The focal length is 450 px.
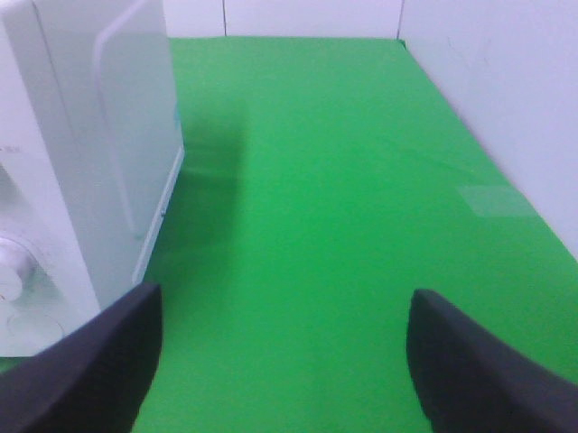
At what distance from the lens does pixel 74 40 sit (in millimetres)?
258

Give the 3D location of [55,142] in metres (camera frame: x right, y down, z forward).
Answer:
(-0.122, -0.030, 0.237)

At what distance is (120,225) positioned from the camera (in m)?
0.332

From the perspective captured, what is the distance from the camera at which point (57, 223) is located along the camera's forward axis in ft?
0.833

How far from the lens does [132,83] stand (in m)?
0.360

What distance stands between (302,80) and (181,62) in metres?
0.244

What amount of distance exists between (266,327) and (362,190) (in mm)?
220

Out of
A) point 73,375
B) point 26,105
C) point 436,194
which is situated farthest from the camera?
point 436,194

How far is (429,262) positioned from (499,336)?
0.089 m

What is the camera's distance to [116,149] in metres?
0.322

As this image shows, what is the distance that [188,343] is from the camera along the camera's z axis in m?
0.345

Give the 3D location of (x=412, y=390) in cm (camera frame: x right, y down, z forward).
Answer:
(8.6, 13.4, 31.9)

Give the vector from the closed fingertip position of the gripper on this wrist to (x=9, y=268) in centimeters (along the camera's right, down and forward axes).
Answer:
(-15.4, 0.6, 13.0)

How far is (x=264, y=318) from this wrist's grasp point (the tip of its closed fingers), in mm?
256

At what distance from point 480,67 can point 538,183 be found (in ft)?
0.660

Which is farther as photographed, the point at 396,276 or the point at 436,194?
the point at 436,194

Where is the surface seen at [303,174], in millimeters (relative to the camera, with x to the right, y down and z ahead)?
(17, -31, 543)

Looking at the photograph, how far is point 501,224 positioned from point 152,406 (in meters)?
0.377

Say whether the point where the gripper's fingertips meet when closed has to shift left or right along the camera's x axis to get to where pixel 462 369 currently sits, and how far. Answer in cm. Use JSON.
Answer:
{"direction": "right", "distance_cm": 3.5}

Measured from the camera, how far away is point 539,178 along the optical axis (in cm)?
48.0

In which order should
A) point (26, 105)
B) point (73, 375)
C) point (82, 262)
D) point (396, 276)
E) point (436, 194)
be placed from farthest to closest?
point (436, 194)
point (396, 276)
point (82, 262)
point (26, 105)
point (73, 375)

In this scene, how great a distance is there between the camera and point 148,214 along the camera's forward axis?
40.4 centimetres

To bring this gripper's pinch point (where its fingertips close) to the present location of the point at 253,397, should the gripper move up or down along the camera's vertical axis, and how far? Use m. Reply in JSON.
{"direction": "down", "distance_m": 0.104}

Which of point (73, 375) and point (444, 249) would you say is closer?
point (73, 375)

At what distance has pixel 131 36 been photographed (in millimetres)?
355

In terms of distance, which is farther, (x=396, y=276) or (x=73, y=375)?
(x=396, y=276)

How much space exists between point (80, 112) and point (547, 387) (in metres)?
0.266
